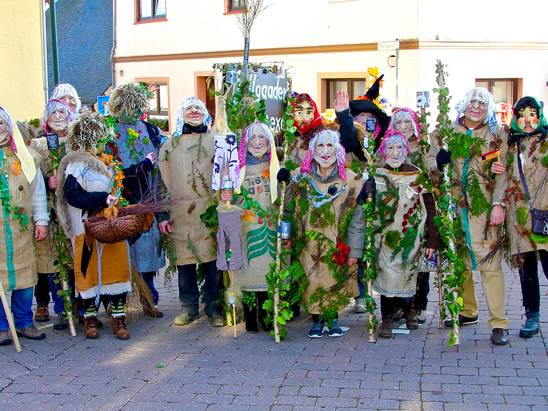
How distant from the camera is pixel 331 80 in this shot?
17.1m

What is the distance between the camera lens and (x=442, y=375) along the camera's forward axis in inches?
190

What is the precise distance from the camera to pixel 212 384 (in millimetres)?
4703

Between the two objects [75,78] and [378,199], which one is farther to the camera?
[75,78]

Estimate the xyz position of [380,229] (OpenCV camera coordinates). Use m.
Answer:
(0.83, 0.19, 5.45)

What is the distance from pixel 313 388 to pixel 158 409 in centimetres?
103

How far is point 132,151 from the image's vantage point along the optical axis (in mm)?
5988

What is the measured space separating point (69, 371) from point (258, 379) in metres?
1.39

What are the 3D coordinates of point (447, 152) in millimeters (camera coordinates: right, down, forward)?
(1345, -410, 5409)

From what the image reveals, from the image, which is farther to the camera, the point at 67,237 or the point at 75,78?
the point at 75,78

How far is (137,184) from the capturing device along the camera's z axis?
5.88 meters

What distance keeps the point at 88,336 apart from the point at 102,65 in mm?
18352

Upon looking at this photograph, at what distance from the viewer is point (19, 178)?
17.8 ft

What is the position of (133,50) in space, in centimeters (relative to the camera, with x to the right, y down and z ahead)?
(-446, -491, 2172)

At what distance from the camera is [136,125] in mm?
6109

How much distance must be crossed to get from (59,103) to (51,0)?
4.31 meters

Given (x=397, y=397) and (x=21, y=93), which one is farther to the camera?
(x=21, y=93)

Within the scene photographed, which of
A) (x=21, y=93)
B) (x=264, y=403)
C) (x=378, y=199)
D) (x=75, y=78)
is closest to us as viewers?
(x=264, y=403)

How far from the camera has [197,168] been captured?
5840mm

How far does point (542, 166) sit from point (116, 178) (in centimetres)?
332

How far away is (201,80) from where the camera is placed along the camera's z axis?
65.2ft

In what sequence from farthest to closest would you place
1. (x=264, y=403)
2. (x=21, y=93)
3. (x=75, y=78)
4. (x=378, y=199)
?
(x=75, y=78), (x=21, y=93), (x=378, y=199), (x=264, y=403)

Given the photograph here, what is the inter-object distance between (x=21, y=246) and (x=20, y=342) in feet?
2.64
